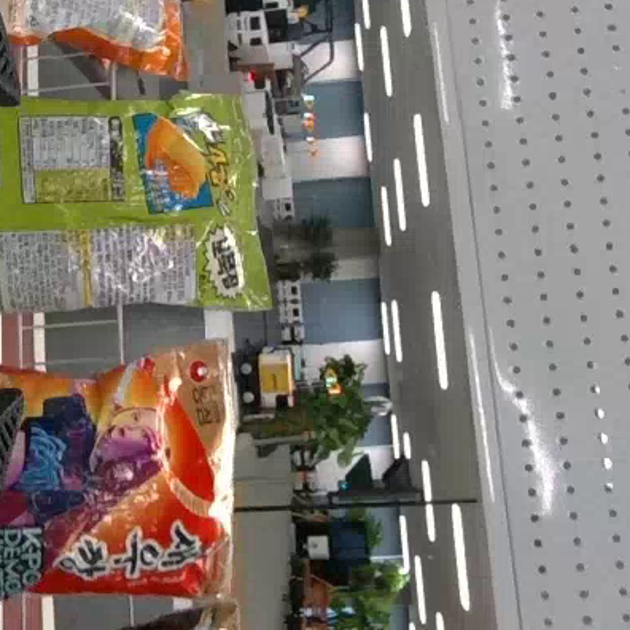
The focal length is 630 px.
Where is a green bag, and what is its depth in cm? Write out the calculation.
Position in the image: (67, 207)
Edges: (92, 101), (99, 306)
Span in pixels = √((99 − 92)² + (306 − 101)²) = 205 px
Actual span ≈ 13.4 cm
Depth = focal length × actual span / span in pixels = 630 × 13.4 / 205 = 41.2 cm
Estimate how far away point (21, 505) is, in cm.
34.2
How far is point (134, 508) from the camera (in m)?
0.365
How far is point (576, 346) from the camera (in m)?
0.420
